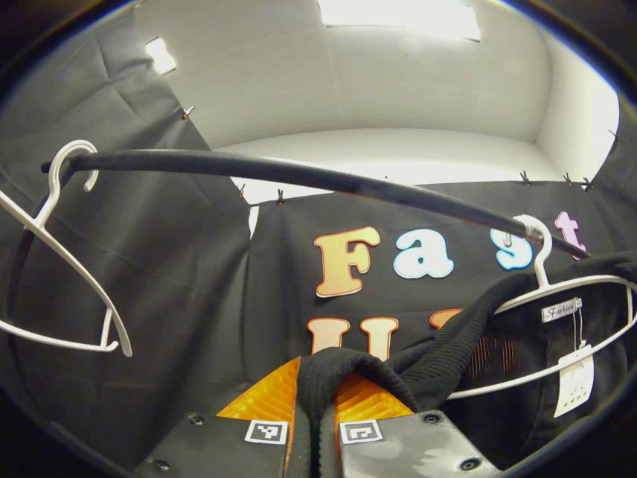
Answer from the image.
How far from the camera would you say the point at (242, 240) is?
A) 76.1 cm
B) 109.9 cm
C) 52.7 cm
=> B)
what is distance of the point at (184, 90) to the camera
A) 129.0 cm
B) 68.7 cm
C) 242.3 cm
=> A)
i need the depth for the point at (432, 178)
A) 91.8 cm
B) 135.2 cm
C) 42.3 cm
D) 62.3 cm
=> B)
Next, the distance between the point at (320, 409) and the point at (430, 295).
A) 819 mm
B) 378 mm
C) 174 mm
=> A)
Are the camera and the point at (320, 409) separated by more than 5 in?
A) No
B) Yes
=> A)
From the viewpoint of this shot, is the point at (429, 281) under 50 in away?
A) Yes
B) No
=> A)
